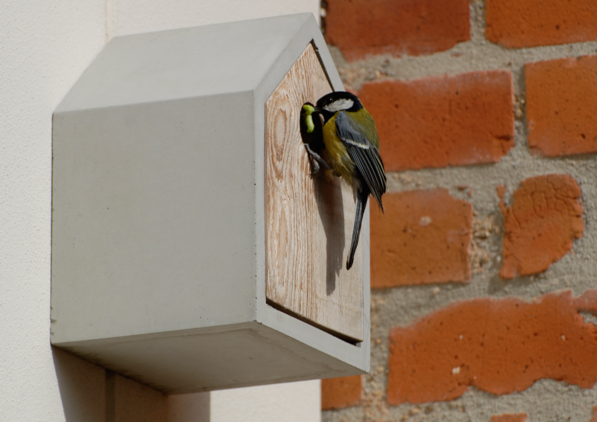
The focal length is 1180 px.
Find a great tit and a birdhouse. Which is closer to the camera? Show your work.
Great tit: at (350, 151), depth ≈ 90.6 cm
Birdhouse: at (206, 213), depth ≈ 76.1 cm
Depths: 76.1 < 90.6
Closer to the camera: birdhouse
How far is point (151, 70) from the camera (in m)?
0.822
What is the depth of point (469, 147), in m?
1.164
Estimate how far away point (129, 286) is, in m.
0.763
